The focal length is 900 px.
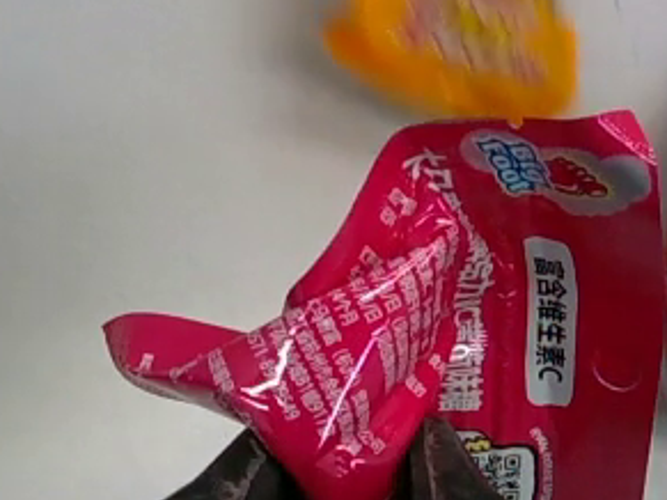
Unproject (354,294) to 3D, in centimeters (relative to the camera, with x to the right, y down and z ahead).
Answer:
(0.3, 0.6, 12.7)

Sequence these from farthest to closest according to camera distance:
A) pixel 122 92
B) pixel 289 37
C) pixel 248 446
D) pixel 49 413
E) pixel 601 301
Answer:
pixel 289 37 → pixel 122 92 → pixel 49 413 → pixel 601 301 → pixel 248 446

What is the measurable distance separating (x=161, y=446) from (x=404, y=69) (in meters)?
0.208

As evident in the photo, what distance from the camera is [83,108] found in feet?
1.497

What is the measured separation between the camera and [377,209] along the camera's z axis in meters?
0.142

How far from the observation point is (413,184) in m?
0.144

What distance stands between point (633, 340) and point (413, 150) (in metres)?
0.049

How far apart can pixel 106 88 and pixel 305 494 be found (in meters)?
0.370

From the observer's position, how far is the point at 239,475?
0.362 ft

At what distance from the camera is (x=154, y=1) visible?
0.482m

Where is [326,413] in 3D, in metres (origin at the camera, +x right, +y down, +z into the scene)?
(-0.001, 0.023, 0.124)

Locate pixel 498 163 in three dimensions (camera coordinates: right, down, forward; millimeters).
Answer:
(28, -14, 150)

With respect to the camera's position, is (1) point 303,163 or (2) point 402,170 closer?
(2) point 402,170

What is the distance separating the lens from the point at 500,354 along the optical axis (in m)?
0.137

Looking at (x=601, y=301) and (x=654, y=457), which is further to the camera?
(x=654, y=457)

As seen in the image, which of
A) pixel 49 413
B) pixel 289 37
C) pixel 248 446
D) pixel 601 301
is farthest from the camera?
pixel 289 37

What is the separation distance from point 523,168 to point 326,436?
5.8cm

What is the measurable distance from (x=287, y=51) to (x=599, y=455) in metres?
0.386

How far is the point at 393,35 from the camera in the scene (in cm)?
41.4

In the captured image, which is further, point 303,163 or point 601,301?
point 303,163

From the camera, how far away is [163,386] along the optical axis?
0.134 meters

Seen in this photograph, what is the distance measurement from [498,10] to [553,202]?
31.7 cm

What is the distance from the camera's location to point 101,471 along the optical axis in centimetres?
41.4
